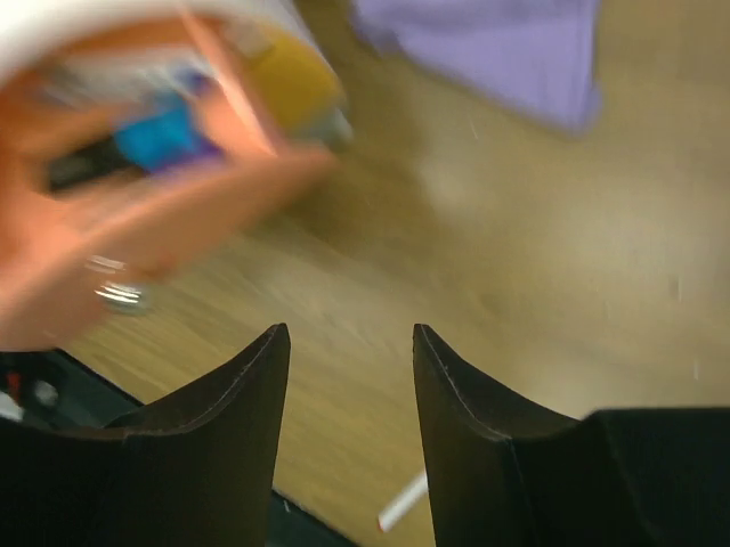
Sideways, where's the white marker at (416,489) compared to the fingertips?
[A] left 5 centimetres
[B] right 5 centimetres
B
